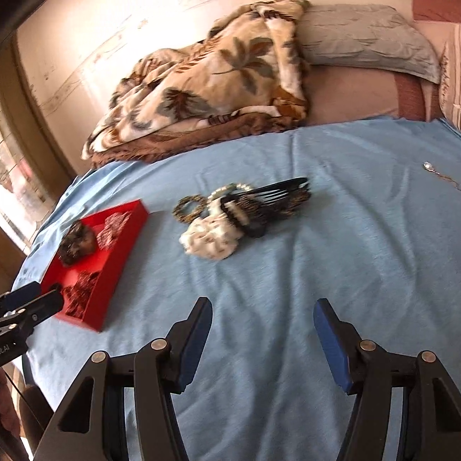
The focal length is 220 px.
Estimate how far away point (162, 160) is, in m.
0.537
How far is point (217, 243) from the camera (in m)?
0.244
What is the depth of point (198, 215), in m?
0.314
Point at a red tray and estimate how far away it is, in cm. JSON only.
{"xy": [109, 261], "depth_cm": 25.6}
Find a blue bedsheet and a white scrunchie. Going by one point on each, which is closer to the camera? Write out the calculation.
Blue bedsheet: pixel (414, 260), depth ≈ 18.9 cm
White scrunchie: pixel (211, 237), depth ≈ 24.3 cm
Comparison: 18.9 < 24.3
Answer: blue bedsheet
